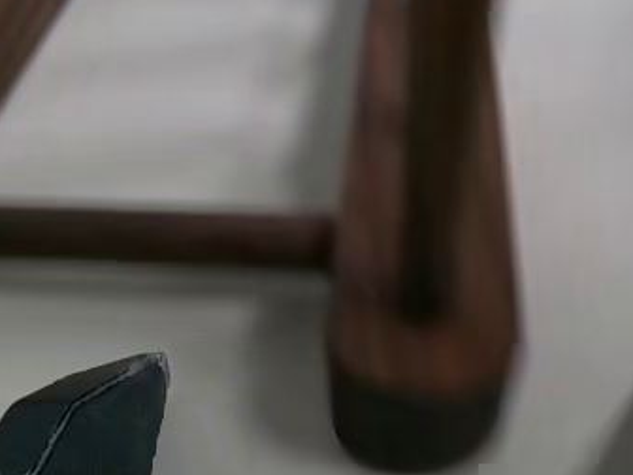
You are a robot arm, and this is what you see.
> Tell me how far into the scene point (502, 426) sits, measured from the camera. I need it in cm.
Approximately 10.6 cm.
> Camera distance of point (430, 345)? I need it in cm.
Approximately 9.5 cm.
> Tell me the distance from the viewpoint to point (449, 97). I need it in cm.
Approximately 7.4 cm.
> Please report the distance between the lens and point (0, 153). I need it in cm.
Approximately 15.8 cm.
